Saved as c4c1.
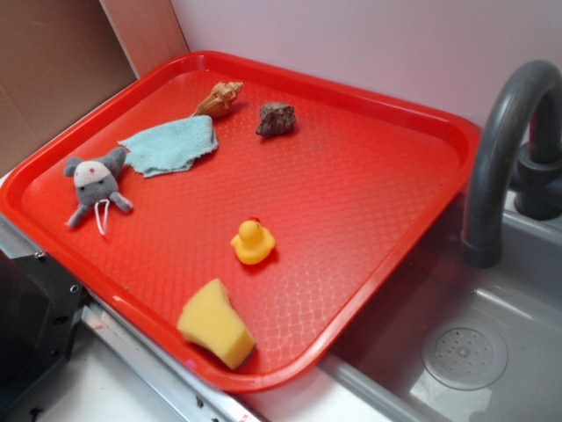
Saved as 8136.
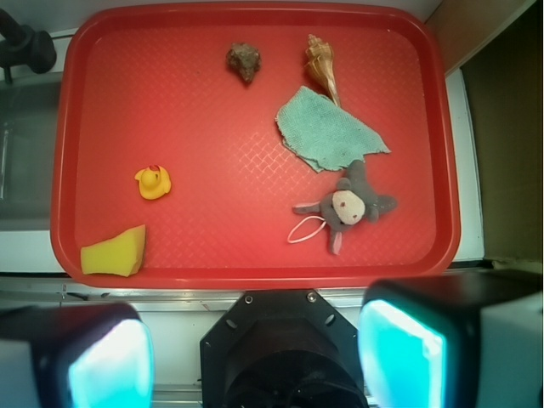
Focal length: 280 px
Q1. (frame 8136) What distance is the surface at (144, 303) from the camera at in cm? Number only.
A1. 28.0

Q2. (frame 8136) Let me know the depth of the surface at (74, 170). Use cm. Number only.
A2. 28.5

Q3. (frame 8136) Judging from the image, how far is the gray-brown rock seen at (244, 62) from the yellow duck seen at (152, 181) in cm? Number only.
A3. 15.0

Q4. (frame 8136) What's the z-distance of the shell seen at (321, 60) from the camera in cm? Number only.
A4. 27.7

